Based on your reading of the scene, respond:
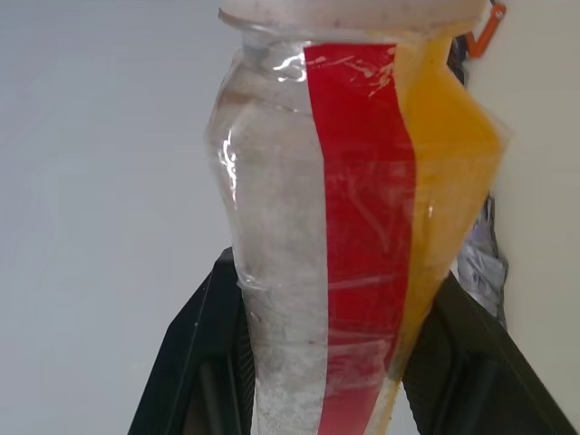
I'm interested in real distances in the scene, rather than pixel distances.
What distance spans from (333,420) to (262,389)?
0.059 feet

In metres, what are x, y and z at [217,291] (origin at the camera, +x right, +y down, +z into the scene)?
(-0.014, 0.014, 0.068)

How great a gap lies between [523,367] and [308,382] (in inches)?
1.59

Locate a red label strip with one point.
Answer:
[362,227]

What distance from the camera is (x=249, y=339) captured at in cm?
7.2

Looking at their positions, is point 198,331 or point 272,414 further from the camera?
point 272,414

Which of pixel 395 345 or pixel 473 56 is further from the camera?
pixel 473 56

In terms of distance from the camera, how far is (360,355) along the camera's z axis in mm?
70

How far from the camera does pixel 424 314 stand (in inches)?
2.62

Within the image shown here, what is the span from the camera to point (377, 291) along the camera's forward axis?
63 millimetres

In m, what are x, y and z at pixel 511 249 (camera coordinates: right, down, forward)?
(0.249, 0.035, 0.401)

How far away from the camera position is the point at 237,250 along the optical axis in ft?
0.221

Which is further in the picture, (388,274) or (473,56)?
(473,56)

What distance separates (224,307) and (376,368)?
0.111ft

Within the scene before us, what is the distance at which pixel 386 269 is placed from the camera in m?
0.061

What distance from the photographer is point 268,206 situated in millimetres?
60

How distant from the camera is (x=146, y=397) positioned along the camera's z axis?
0.185ft
